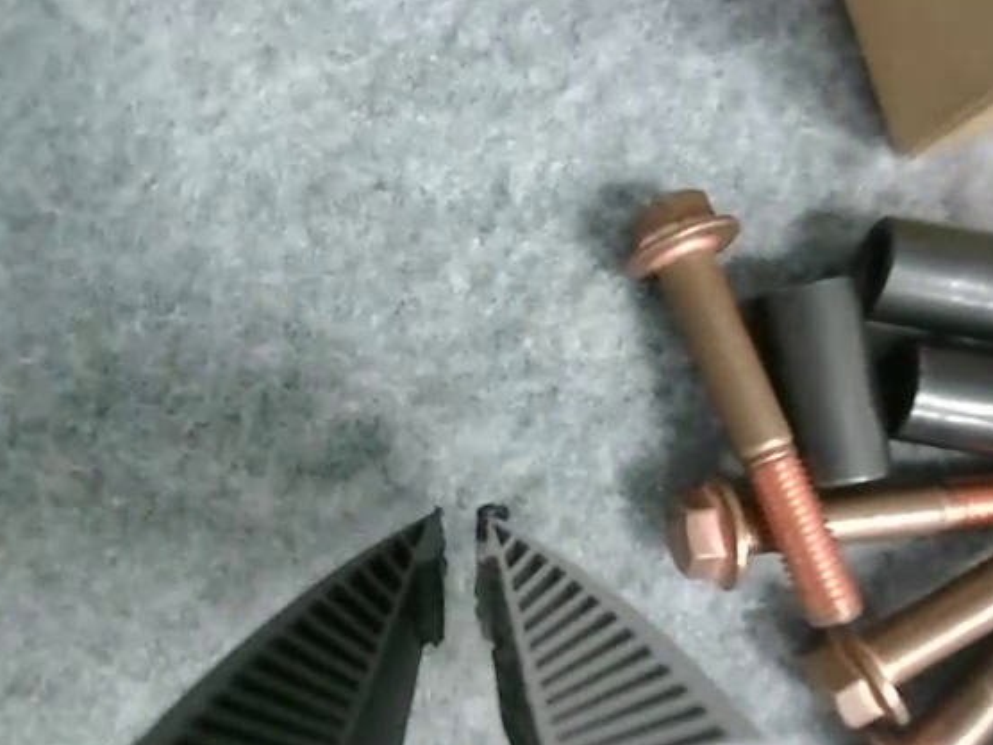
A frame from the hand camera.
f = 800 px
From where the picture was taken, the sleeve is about 13.5 centimetres away.
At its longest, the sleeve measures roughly 3.4 centimetres.
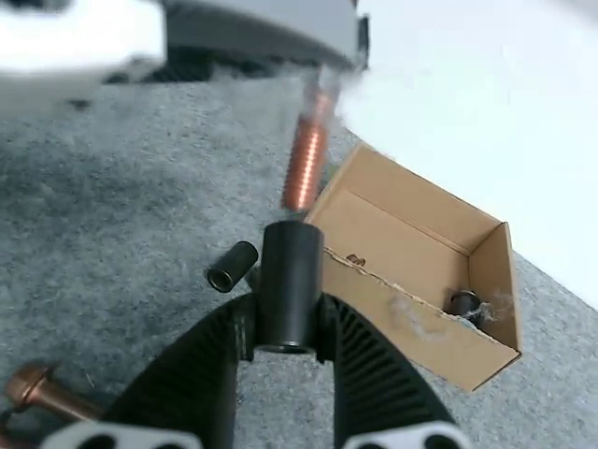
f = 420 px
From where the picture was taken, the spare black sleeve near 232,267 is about 25.6 centimetres away.
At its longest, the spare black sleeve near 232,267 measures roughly 3.7 centimetres.
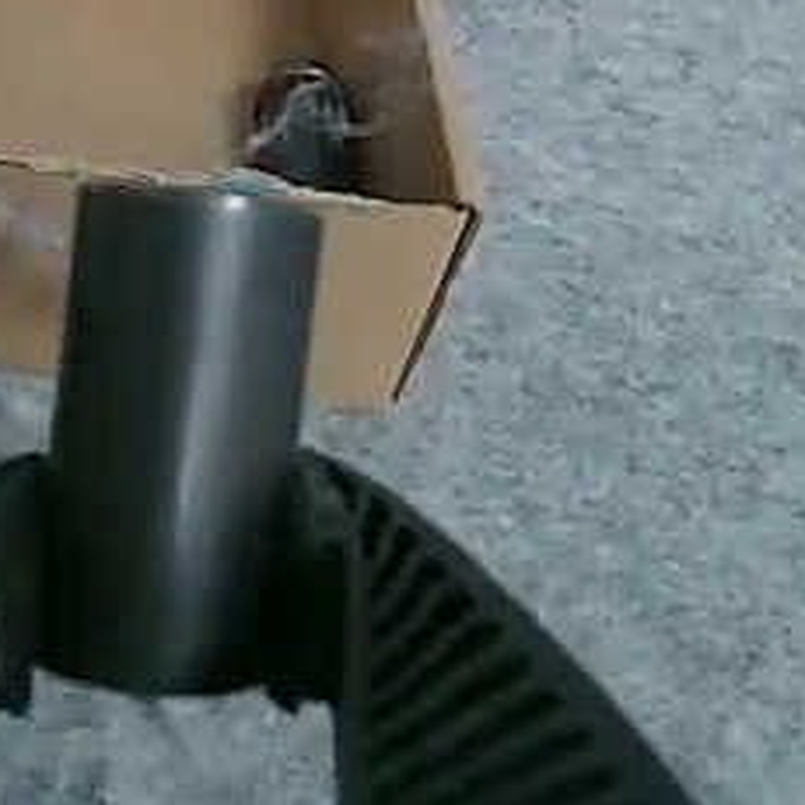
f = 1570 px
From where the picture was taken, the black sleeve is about 12.2 centimetres away.
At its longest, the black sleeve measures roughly 3.9 centimetres.
